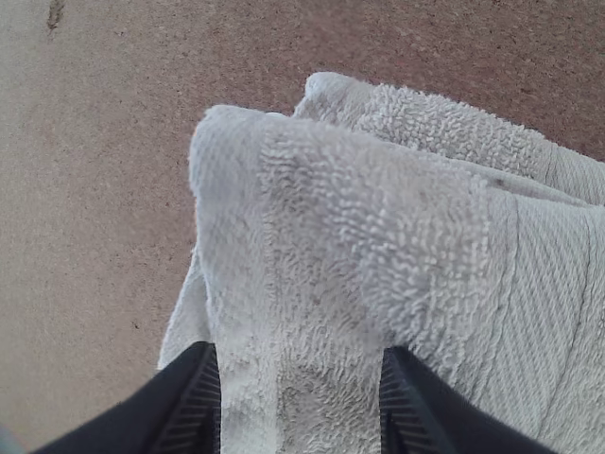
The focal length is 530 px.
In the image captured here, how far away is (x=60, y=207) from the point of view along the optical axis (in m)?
0.205

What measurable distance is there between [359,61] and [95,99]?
0.112 m

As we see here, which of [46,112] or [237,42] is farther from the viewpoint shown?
[46,112]

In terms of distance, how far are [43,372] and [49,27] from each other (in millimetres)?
173

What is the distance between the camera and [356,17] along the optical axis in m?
0.144

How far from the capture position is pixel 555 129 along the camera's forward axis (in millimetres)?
124

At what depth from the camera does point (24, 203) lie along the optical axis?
0.711ft

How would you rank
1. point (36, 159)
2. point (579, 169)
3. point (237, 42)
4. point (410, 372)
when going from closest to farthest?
point (410, 372)
point (579, 169)
point (237, 42)
point (36, 159)

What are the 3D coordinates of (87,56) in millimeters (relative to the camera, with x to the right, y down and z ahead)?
(-95, -78, 191)

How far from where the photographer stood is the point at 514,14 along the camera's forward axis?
0.124m

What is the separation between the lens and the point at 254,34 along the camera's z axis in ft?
0.519

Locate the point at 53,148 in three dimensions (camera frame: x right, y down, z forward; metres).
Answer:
(-0.114, -0.040, 0.203)

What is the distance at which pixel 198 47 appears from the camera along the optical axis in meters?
0.167

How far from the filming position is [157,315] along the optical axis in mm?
186

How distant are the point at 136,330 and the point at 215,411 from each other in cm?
11.2

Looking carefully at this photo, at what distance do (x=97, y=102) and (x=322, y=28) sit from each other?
99 mm

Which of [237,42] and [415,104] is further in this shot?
[237,42]

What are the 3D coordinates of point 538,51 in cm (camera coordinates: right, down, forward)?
(6.4, -5.2, 12.3)

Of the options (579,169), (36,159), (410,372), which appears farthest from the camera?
(36,159)

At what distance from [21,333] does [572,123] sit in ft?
0.858

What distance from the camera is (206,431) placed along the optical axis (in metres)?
0.085

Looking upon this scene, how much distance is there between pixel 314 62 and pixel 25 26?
0.563ft
